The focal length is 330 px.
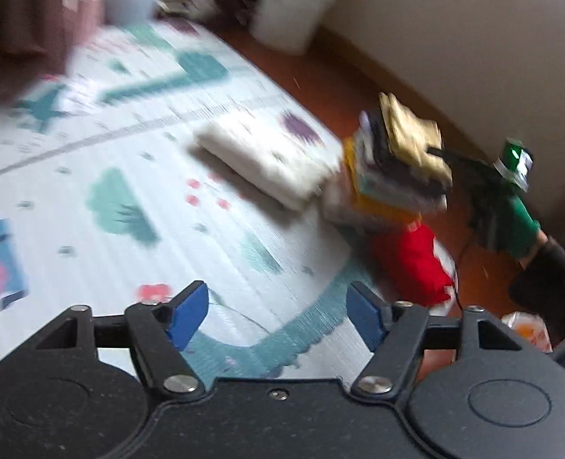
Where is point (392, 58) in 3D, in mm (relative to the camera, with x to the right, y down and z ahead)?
(530, -813, 1344)

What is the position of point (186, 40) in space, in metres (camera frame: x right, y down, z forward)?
(-0.374, -0.732, 1.074)

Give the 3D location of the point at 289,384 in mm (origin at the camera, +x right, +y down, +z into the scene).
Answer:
(2, 32, 62)

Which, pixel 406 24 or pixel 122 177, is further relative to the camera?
pixel 406 24

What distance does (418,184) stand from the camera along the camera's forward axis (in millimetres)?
597

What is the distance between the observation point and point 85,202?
0.541m

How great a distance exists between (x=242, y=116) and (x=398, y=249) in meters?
0.475

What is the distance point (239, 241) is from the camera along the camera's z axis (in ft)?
2.045

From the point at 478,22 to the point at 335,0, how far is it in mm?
760

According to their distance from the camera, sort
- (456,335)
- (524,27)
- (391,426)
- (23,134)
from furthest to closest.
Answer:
1. (524,27)
2. (23,134)
3. (456,335)
4. (391,426)

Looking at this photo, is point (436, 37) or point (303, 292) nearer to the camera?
point (303, 292)

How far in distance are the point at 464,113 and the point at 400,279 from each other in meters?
1.000

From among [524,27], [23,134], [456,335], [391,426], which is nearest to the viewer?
[391,426]

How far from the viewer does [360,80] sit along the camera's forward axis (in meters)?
1.405

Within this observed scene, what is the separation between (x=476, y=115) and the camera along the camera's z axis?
118.8 cm

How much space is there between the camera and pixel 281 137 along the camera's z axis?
0.745 metres

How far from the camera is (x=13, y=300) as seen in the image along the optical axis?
38.3 centimetres

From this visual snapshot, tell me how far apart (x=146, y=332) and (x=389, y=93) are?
161.5cm

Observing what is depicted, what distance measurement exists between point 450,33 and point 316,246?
1177mm

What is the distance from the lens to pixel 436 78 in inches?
49.12

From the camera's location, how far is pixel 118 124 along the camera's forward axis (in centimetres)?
69.1

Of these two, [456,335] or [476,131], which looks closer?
[456,335]

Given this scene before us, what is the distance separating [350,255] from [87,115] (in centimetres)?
71.8
